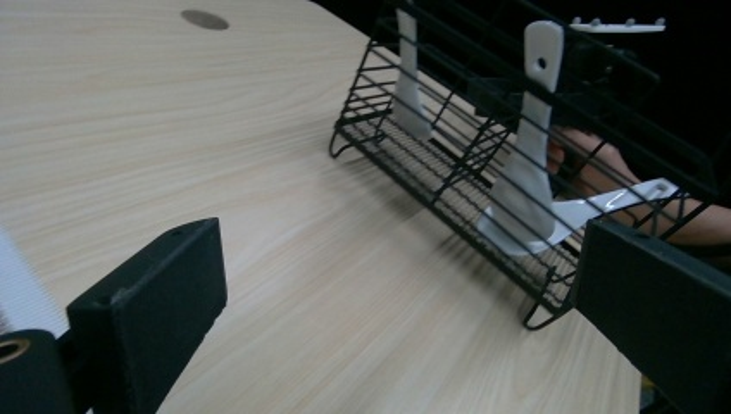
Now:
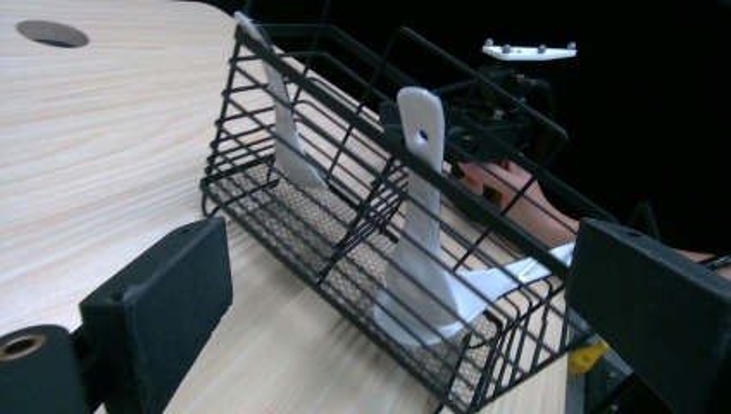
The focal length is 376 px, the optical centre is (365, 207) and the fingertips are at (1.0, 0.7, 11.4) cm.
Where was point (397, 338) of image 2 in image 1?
[502, 246]
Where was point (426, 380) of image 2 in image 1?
[524, 282]
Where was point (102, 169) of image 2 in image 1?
[255, 116]
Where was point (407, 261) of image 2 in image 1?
[516, 174]
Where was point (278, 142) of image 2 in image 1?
[393, 98]
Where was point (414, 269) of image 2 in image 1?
[522, 181]
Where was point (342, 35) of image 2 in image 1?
[454, 6]
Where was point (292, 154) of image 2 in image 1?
[404, 107]
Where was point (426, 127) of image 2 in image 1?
[546, 54]
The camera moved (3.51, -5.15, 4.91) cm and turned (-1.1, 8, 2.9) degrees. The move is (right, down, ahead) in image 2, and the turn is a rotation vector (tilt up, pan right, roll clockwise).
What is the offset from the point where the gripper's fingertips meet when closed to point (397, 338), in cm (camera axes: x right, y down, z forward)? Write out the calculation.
Same point in image 1: (502, 246)
Lens distortion: small
Without the rotation = (502, 246) rotated by (1.1, -8, -2.9) degrees = (446, 232)
Shift in y = 232 - 338 = -106 px
Pixels from centre = 232 - 207 = 25 px
Depth = (focal length * move down - pixels from centre * move ahead) / shift = (376 * (-5.15) - 25 * 4.91) / (-106) = (-1936.4 - 122.75) / (-106) = -2059.15 / (-106) = 19.4 cm
Right of the camera = (x - centre x) * depth / focal length = (397 - 365) * 19.4 / 376 = 1.7 cm
Down from the camera = (y - centre y) * depth / focal length = (338 - 207) * 19.4 / 376 = 6.8 cm
From the fingertips = (right, down, depth) - fingertips = (1.7, 6.8, 19.4) - (1.0, 0.7, 11.4) = (0.7, 6.1, 8.0) cm
If I closed now, would that point be between the fingertips? no
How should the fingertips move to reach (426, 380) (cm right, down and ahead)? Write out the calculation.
Same point in image 1: (524, 282)
Lens distortion: small
Without the rotation = (524, 282) rotated by (1.1, -8, -2.9) degrees = (468, 265)
Shift in y = 265 - 380 = -115 px
Pixels from centre = 265 - 207 = 58 px
Depth = (focal length * move down - pixels from centre * move ahead) / shift = (376 * (-5.15) - 58 * 4.91) / (-115) = (-1936.4 - 284.78) / (-115) = -2221.18 / (-115) = 19.3 cm
Right of the camera = (x - centre x) * depth / focal length = (426 - 365) * 19.3 / 376 = 3.1 cm
Down from the camera = (y - centre y) * depth / focal length = (380 - 207) * 19.3 / 376 = 8.9 cm
From the fingertips = (right, down, depth) - fingertips = (3.1, 8.9, 19.3) - (1.0, 0.7, 11.4) = (2.1, 8.2, 7.9) cm
If I closed now, would that point be between the fingertips? no
